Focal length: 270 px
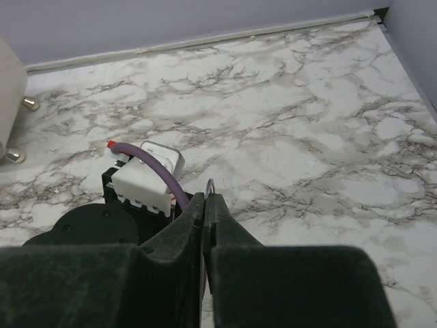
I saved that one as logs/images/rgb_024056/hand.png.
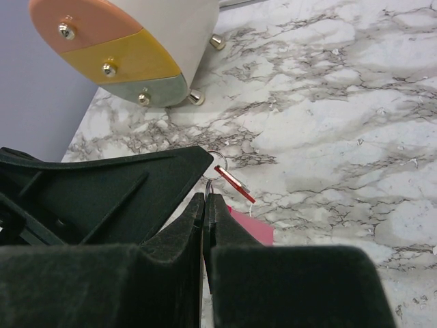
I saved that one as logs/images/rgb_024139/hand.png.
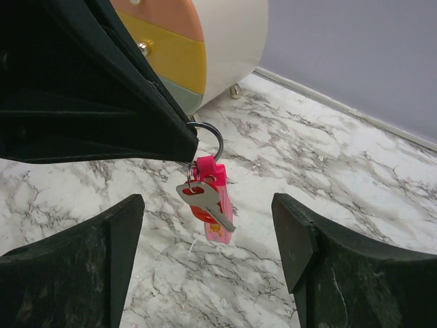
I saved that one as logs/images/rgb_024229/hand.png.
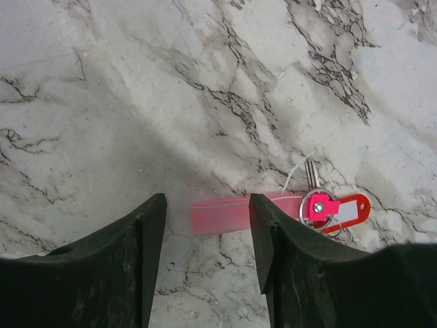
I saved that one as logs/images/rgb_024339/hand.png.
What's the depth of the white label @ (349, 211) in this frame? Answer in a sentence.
It's 0.196m away.
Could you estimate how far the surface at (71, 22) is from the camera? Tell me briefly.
Roughly 0.143m.
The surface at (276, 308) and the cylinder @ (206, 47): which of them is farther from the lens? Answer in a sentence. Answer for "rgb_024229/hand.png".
I think the cylinder @ (206, 47).
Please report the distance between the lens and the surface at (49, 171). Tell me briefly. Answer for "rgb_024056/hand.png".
Depth: 0.477m.
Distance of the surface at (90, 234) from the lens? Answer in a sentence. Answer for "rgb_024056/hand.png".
I'd say 0.181m.
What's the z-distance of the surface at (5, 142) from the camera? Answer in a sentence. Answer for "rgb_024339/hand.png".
I'd say 0.139m.
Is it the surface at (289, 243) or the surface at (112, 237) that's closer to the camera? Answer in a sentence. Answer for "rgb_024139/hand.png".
The surface at (112, 237) is closer to the camera.
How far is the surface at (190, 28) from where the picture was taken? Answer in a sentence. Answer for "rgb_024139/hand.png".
It's about 0.397m away.
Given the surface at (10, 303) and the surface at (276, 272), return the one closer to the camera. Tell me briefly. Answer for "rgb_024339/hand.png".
The surface at (10, 303), it seems.
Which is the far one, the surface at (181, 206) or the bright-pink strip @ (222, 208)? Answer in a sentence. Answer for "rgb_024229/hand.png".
The surface at (181, 206) is more distant.
